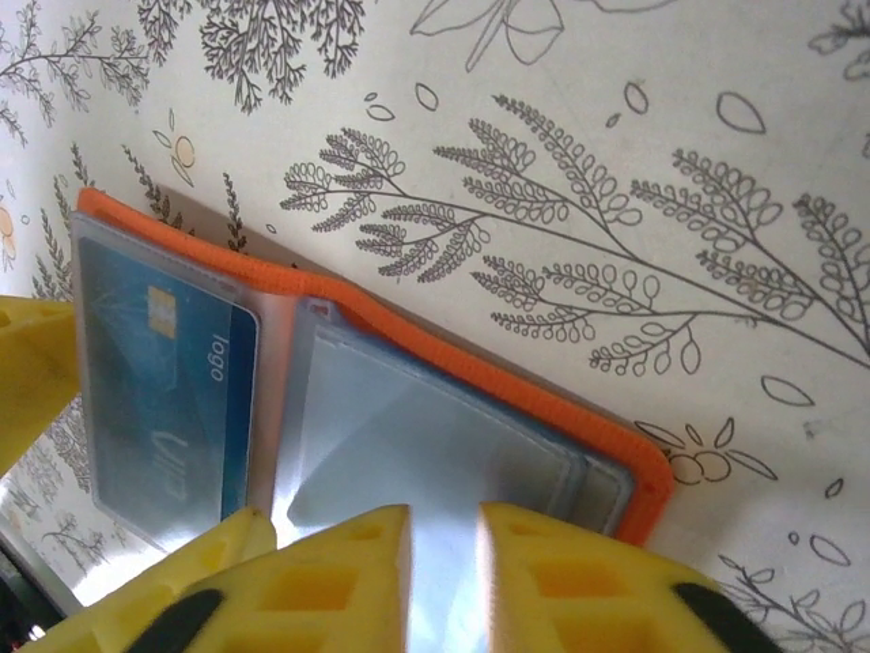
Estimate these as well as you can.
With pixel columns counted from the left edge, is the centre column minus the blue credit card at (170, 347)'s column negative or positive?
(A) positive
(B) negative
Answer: (A) positive
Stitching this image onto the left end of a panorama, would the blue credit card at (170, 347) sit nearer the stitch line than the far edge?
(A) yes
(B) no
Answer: (B) no
